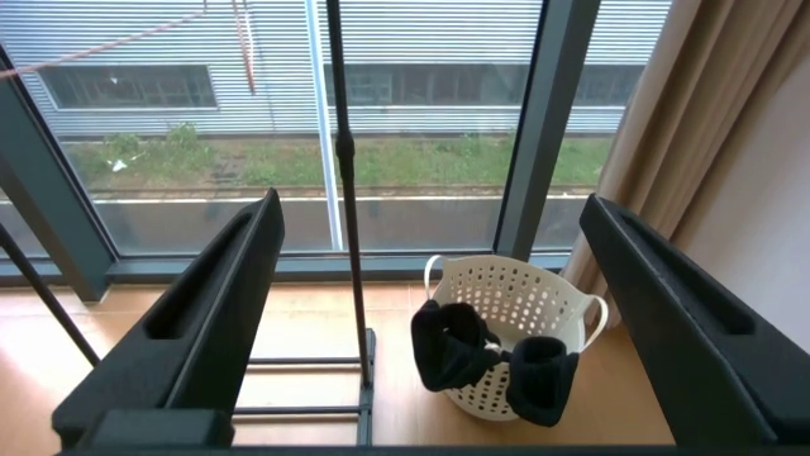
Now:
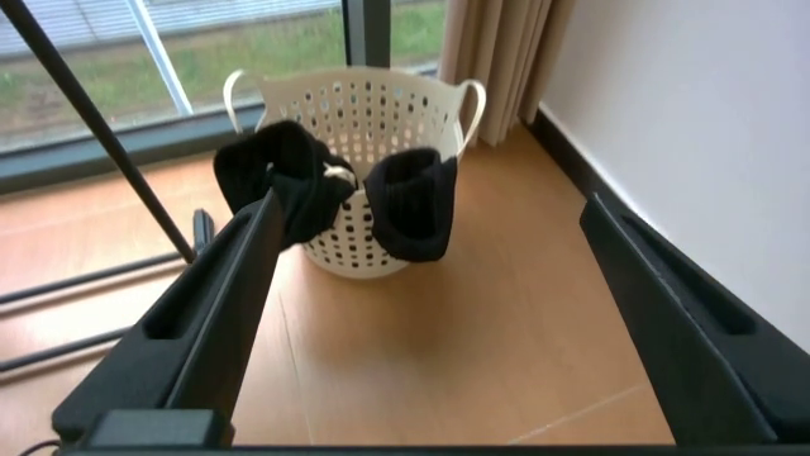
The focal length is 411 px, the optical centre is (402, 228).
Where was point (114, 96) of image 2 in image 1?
[273, 176]
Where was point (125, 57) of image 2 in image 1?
[290, 146]
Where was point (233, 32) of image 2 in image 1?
[380, 139]
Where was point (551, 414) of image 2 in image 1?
out of view
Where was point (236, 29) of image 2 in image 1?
[383, 138]
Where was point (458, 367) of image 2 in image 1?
out of view
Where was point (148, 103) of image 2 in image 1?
[297, 184]
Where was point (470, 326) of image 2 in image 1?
out of view
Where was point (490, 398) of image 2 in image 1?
out of view
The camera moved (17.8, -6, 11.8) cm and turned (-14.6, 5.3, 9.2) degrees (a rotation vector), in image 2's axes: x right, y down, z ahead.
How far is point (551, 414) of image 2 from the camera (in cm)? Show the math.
In image 1: out of view, so can't triangulate
Estimated depth ≈ 77.4 cm
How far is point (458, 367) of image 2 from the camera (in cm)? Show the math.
In image 1: out of view, so can't triangulate
Estimated depth ≈ 82.1 cm
